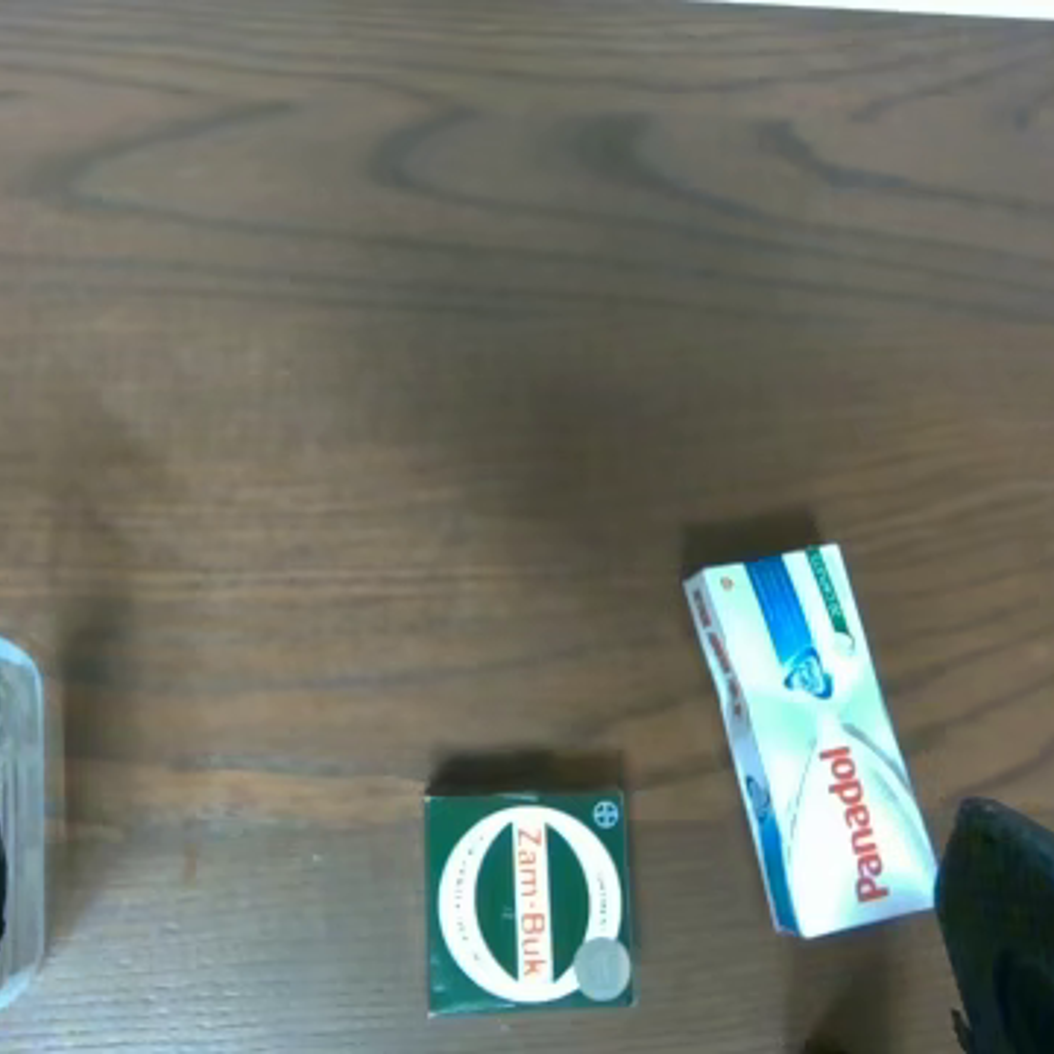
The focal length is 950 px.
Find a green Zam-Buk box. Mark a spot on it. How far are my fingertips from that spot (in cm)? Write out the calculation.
Where the fingertips would meet: pixel (466, 871), depth ≈ 9.5 cm
Green Zam-Buk box: pixel (525, 850), depth ≈ 29.0 cm
Forward = object depth - fingertip depth = 29.0 - 9.5 = 19.5 cm
Right of the fingertips ≈ 1.8 cm
Down from the fingertips ≈ 6.5 cm
Straight-line distance = √(forward² + right² + down²) = √(19.5² + 1.8² + 6.5²) = 20.6 cm
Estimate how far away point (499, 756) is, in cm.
32.3
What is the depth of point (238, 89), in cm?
38.6
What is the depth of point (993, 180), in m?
0.41
